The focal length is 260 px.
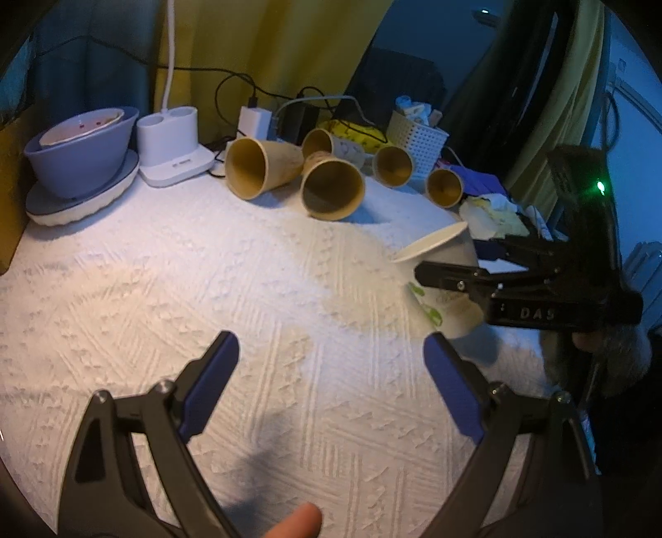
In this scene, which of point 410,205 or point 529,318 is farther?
point 410,205

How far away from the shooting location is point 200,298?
0.560 ft

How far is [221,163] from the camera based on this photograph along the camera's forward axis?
12.47 inches

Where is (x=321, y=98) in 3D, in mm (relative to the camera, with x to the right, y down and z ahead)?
(-12, -264, 330)

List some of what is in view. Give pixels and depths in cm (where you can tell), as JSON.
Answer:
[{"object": "bench", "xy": [207, 290], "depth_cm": 17.7}, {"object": "white charger plug", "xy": [254, 122], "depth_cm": 29.6}, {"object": "white lattice basket", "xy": [418, 141], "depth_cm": 43.0}, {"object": "pale plate", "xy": [83, 209]}]

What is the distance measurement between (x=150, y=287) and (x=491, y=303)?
0.227m

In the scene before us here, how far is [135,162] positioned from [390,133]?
0.472m

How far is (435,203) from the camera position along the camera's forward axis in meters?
0.416

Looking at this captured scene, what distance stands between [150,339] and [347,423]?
5.55 inches

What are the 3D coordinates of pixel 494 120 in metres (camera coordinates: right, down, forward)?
(0.724, -0.649, 0.792)

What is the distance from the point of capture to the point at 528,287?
111mm

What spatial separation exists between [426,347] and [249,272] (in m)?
0.149

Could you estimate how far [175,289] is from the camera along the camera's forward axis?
167mm

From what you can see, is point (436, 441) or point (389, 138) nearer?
point (436, 441)

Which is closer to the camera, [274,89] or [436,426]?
[436,426]

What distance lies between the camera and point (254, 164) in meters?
0.290

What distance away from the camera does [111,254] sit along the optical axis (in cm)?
16.3

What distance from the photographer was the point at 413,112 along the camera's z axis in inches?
16.01
